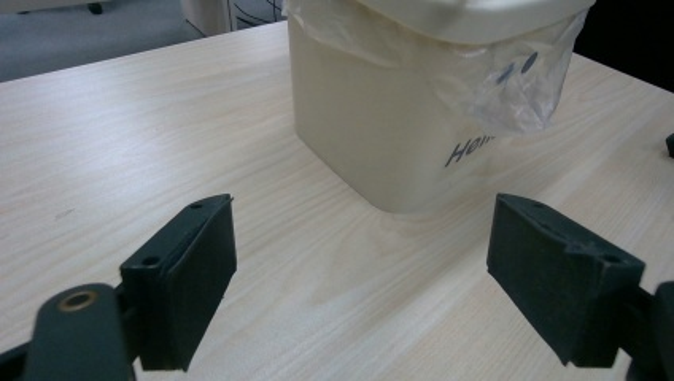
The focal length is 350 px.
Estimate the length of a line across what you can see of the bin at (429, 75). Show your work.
Real size ~ 18.2 cm
Opposite edges: (294, 106), (555, 106)
Size in the image = 555 - 294 = 261 px
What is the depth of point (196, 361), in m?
0.176
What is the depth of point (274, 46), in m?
0.418
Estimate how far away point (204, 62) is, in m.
0.379
